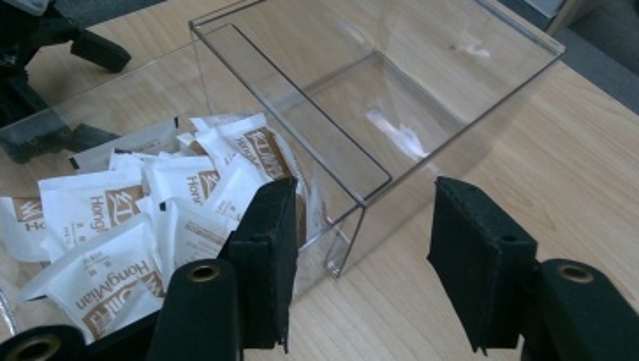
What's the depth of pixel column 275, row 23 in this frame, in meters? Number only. 0.274
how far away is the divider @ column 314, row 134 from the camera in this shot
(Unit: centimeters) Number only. 19.7
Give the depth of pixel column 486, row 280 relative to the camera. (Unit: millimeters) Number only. 73
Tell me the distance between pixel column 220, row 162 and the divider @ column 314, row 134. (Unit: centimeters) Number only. 7.2
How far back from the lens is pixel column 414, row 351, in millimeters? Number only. 247
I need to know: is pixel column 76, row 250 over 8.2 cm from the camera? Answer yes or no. yes
